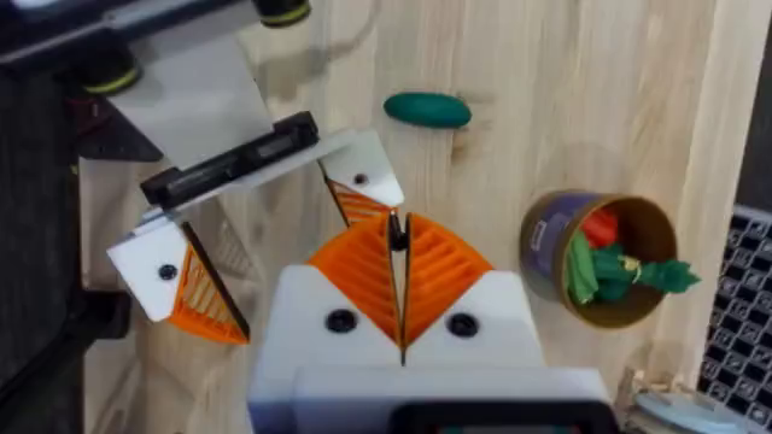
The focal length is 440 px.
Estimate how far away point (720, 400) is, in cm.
140.0
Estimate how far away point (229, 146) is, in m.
0.238
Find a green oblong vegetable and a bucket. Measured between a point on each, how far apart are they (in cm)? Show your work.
Green oblong vegetable: at (425, 109), depth ~ 43.6 cm
Bucket: at (556, 216), depth ~ 45.8 cm
Difference across the image ~ 17.4 cm
Depth difference = 45.8 - 43.6 = 2.2 cm
Total distance = sqrt(difference across the image**2 + depth difference**2) = sqrt(17.4**2 + 2.2**2) = 17.5 cm
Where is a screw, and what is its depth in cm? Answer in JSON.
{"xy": [167, 271], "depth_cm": 26.1}
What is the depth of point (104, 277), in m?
0.419
